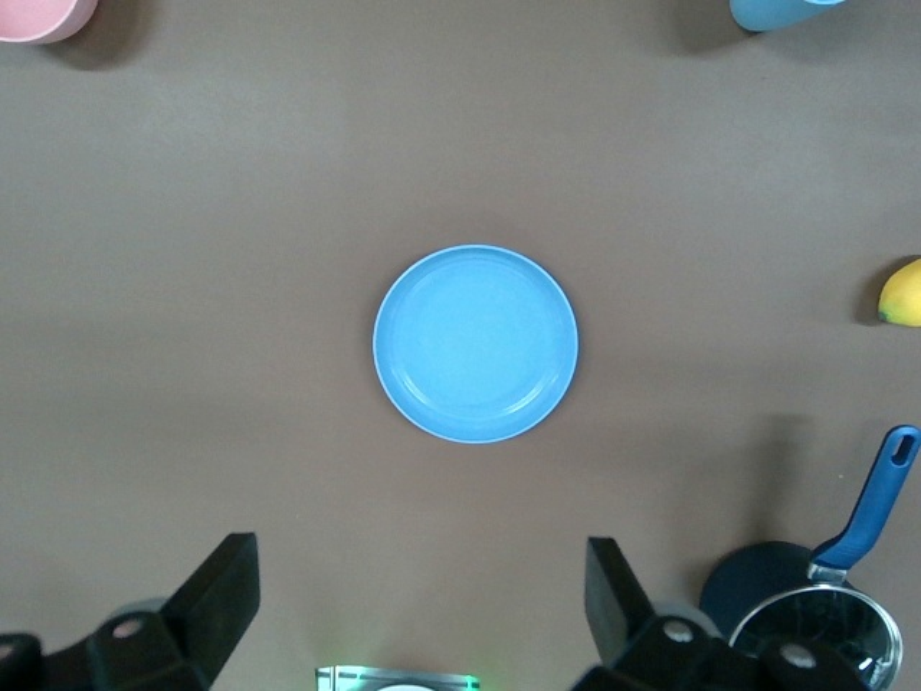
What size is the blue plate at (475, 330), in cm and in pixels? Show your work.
Real size ≈ 20.3 cm
Edges: (373, 344), (577, 344)
Size in pixels = 577 - 373 = 204 px
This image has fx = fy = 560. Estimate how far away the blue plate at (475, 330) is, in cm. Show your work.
Distance = focal length · real size / size in pixels = 560 · 20.3 / 204 = 55.7 cm
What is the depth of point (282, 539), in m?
0.630
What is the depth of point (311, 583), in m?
0.644
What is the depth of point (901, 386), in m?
0.570
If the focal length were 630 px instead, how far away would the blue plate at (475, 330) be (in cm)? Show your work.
Distance = focal length · real size / size in pixels = 630 · 20.3 / 204 = 62.7 cm
